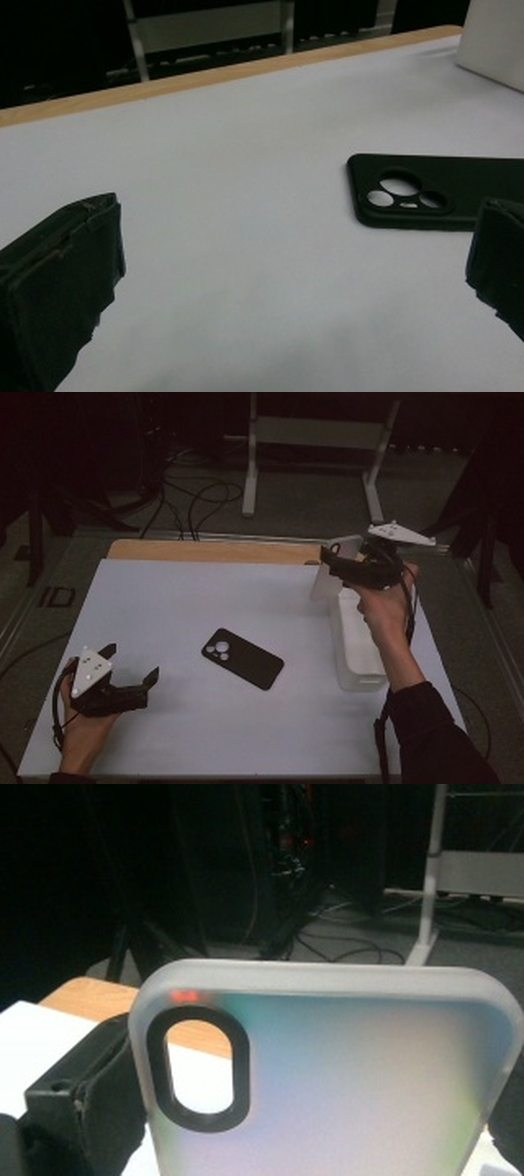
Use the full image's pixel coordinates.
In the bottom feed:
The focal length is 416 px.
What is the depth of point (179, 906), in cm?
153.9
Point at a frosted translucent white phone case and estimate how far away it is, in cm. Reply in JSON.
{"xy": [324, 1106], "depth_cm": 7.9}
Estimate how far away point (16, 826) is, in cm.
115.4
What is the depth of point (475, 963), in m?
1.573
